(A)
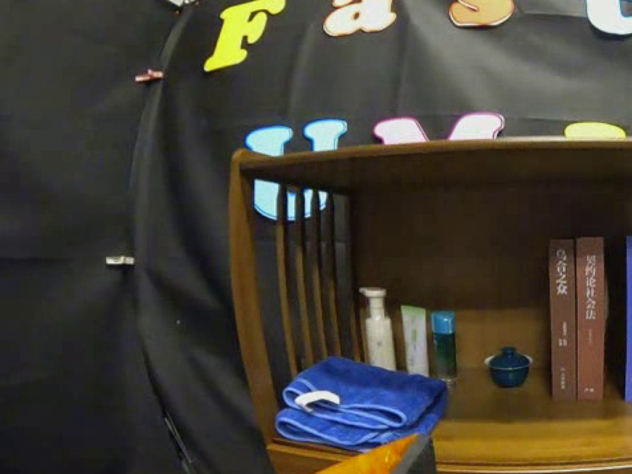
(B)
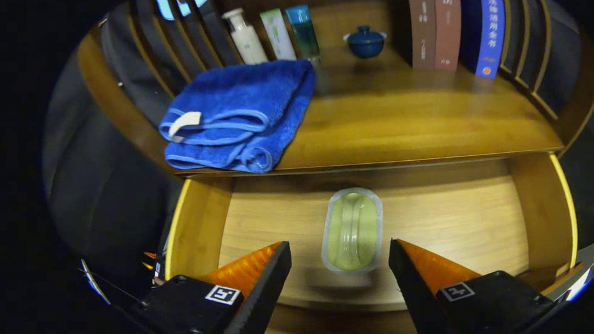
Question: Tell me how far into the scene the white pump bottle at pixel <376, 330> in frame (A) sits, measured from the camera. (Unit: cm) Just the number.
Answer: 68.4

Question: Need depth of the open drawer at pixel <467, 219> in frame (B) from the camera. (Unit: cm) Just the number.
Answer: 19.4

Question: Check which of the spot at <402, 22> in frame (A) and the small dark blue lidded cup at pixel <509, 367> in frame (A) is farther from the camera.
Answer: spot at <402, 22> in frame (A)

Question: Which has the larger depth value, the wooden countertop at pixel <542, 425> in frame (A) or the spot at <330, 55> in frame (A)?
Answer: spot at <330, 55> in frame (A)

